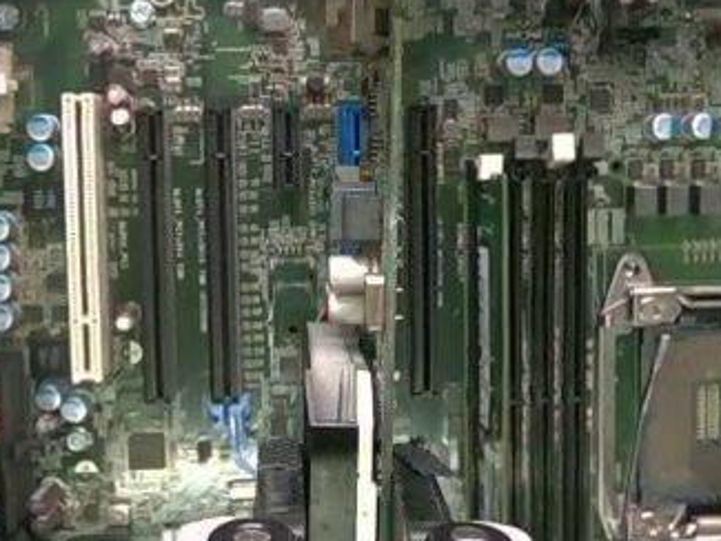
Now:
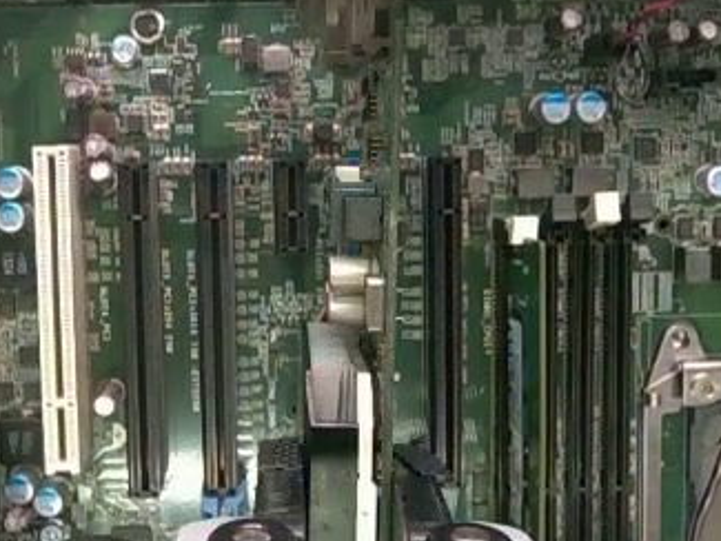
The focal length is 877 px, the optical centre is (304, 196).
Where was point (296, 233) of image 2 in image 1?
[291, 172]
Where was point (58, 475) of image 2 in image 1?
[82, 386]
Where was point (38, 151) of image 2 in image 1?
[67, 98]
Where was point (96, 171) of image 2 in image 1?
[117, 117]
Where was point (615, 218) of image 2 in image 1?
[570, 156]
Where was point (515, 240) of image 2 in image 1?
[483, 175]
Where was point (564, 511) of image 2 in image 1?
[529, 421]
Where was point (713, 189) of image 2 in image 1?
[658, 134]
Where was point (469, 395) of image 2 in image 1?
[444, 317]
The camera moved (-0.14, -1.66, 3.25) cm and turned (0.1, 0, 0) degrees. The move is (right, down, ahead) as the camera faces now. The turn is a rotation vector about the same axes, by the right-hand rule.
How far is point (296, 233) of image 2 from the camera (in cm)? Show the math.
Same point in image 1: (291, 172)
Lens distortion: small
Without the rotation = (291, 172) rotated by (-0.1, 0, 0) degrees = (291, 174)
Parallax in y = 174 − 233 = -59 px
Pixels from centre = 174 − 196 = -22 px
Depth = (focal length × move down − pixels from centre × move ahead) / parallax = (877 × (-1.66) − (-22) × 3.25) / (-59) = (-1455.82 − (-71.5)) / (-59) = -1384.32 / (-59) = 23.5 cm
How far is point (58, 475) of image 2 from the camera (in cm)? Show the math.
Same point in image 1: (82, 386)
Lens distortion: small
Without the rotation = (82, 386) rotated by (-0.1, 0, 0) degrees = (82, 388)
Parallax in y = 388 − 475 = -87 px
Pixels from centre = 388 − 196 = 192 px
Depth = (focal length × move down − pixels from centre × move ahead) / parallax = (877 × (-1.66) − 192 × 3.25) / (-87) = (-1455.82 − 624) / (-87) = -2079.82 / (-87) = 23.9 cm
